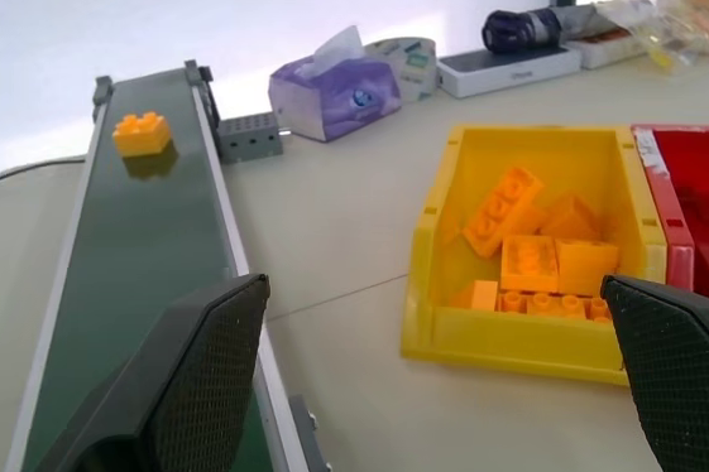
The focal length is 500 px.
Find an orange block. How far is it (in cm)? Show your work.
Location: (571, 221)
Edges: (547, 214), (595, 218)
Apparent size = sqrt((595 - 547)^2 + (218 - 214)^2) = 48 px
True size: about 3.3 cm
Depth = focal length * true size / apparent size = 500 * 3.3 / 48 = 34.4 cm
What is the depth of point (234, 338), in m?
0.08
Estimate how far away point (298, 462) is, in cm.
16.3
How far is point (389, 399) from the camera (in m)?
0.27
